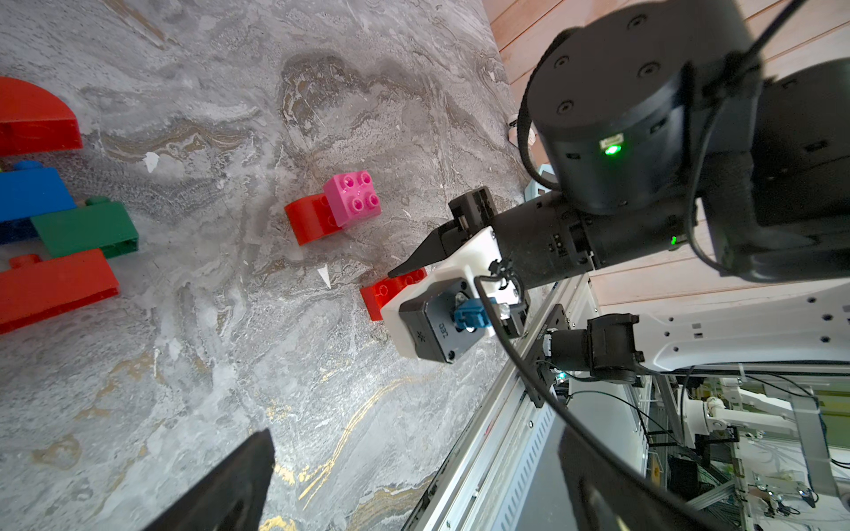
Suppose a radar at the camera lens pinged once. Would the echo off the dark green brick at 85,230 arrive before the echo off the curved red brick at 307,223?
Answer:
Yes
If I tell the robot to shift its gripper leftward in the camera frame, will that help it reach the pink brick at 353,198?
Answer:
Yes
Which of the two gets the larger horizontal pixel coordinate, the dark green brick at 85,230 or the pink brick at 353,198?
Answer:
The pink brick
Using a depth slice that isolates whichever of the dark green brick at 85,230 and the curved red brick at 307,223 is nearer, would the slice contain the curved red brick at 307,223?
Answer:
No
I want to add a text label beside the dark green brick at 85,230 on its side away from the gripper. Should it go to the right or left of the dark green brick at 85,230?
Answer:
Left
